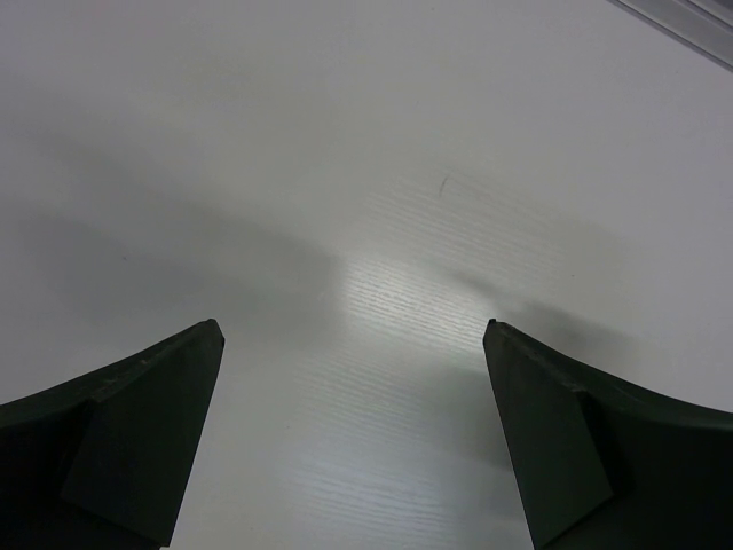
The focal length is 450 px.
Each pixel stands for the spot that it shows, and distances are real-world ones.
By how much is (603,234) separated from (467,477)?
0.21m

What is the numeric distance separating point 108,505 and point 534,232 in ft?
1.00

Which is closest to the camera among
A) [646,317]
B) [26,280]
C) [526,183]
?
[26,280]

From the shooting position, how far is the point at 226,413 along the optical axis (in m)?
0.29

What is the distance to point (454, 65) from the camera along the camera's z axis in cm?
30.8

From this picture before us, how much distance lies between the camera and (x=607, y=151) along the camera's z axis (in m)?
0.34

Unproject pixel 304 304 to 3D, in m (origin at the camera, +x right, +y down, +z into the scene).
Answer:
(-0.044, 0.019, 0.298)

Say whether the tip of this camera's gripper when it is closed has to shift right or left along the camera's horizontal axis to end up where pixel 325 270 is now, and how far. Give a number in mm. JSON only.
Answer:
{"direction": "left", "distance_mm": 23}

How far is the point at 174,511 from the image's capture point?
0.382 ft

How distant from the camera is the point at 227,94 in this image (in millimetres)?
279

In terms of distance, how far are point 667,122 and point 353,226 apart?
260 mm

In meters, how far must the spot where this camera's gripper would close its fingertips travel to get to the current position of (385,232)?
0.17

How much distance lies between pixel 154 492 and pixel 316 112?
24.4 cm

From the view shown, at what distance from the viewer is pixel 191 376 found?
0.13 m

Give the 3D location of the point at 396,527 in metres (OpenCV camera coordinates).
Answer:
(0.019, 0.182, 0.322)

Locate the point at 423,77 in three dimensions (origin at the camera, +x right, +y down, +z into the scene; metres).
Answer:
(0.036, -0.135, 0.304)

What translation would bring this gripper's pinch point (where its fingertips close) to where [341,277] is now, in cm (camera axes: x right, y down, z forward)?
(-1.3, -1.7, 15.3)

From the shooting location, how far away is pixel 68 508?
3.00 inches

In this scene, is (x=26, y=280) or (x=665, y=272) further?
(x=665, y=272)

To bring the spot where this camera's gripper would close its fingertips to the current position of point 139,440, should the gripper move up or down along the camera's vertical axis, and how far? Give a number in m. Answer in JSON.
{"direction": "down", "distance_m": 0.018}

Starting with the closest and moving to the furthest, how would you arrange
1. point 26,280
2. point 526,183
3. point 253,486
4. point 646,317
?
point 26,280, point 253,486, point 526,183, point 646,317

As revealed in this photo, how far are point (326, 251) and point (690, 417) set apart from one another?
0.25 meters

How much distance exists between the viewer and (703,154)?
35.4cm

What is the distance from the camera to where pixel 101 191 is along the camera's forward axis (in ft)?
0.88

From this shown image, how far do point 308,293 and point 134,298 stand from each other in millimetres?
107

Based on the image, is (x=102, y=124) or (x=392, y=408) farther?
(x=392, y=408)
